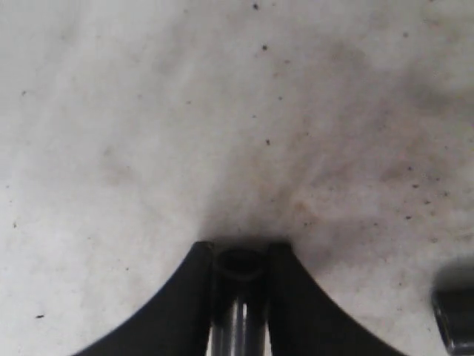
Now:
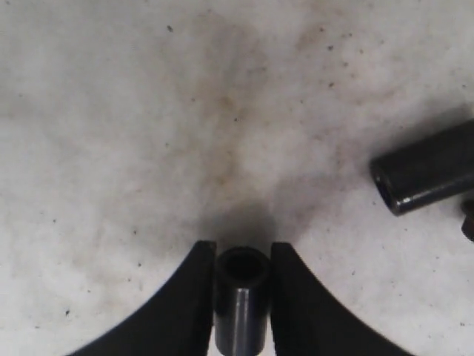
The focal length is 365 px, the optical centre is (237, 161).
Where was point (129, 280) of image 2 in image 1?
hidden
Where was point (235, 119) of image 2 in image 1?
[308, 222]
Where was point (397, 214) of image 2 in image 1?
[451, 353]
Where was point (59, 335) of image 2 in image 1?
out of view
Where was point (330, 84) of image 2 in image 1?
[408, 214]
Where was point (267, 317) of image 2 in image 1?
on the gripper
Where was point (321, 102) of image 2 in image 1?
[395, 227]
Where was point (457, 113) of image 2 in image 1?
out of view
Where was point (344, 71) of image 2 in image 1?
[425, 206]
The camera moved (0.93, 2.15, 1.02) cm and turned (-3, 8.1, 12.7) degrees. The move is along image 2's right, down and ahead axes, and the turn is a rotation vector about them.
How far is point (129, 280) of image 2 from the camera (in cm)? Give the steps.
Same point in image 1: hidden, so can't triangulate
Depth by eye ≈ 13.2 cm
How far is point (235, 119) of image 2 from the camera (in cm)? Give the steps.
Same point in image 1: (308, 222)
Lens distortion: small
Corrected for the turn = (308, 222) rotated by (3, -8.1, -12.7) degrees = (265, 191)
Parallax in y = 191 - 119 = 72 px
Pixels from centre = 191 - 161 = 30 px
Depth = (focal length · move down - pixels from centre · move ahead) / parallax = (365 · 2.15 - 30 · 1.02) / 72 = (784.75 - 30.6) / 72 = 754.15 / 72 = 10.5 cm
